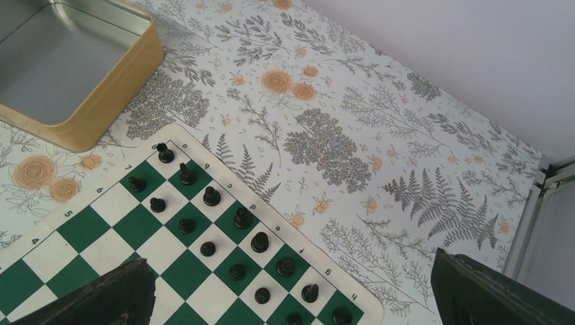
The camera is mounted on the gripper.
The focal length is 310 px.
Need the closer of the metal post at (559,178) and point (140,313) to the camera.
point (140,313)
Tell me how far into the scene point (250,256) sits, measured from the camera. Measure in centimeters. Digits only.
32.8
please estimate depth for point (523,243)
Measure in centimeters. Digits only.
37.9
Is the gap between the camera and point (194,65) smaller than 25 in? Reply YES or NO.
YES
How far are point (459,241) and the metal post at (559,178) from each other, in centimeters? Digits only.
20.7
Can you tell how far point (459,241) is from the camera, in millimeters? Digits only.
366
